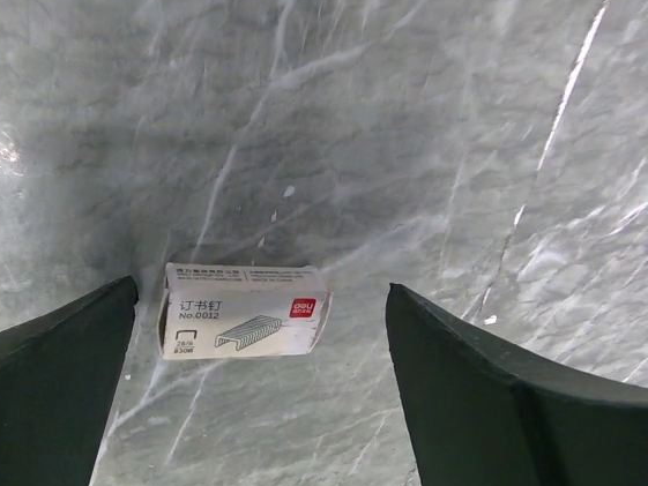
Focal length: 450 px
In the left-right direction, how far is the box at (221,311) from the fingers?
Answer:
1.2cm to the left.
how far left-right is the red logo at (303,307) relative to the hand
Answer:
1.5cm to the right.
